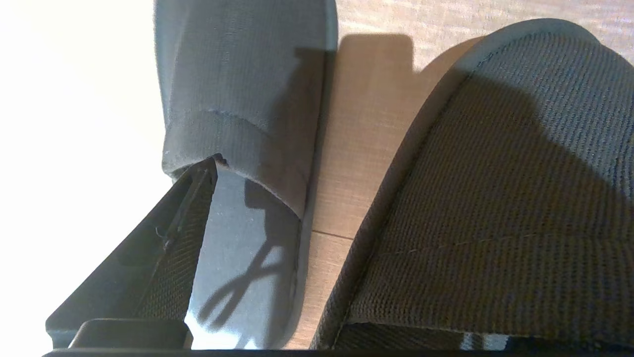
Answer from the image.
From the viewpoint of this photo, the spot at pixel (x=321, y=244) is 22.6cm away.
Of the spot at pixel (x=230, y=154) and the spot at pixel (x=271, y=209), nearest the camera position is the spot at pixel (x=230, y=154).
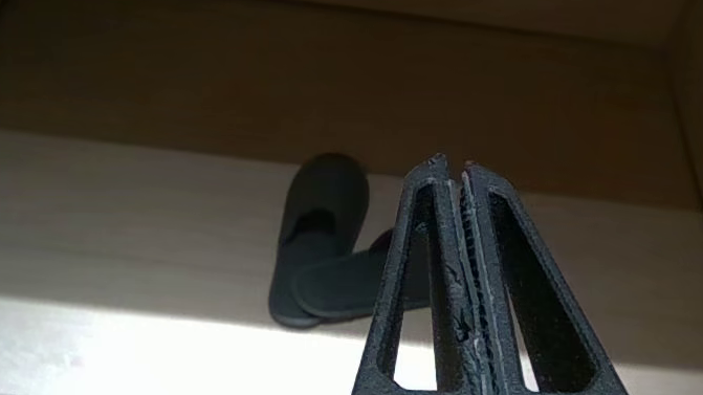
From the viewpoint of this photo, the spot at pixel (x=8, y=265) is 89.6cm away.
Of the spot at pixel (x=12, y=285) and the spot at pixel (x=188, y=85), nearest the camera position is the spot at pixel (x=12, y=285).
